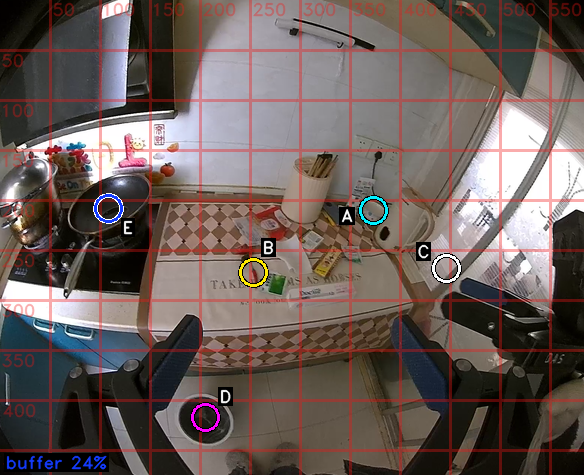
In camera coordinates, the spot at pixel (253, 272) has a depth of 65.4 cm.
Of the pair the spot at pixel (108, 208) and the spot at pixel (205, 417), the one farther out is the spot at pixel (205, 417).
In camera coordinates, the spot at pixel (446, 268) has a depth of 81.0 cm.
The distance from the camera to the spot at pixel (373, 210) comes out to 95.9 cm.
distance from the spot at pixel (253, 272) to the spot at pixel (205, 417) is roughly 82.9 cm
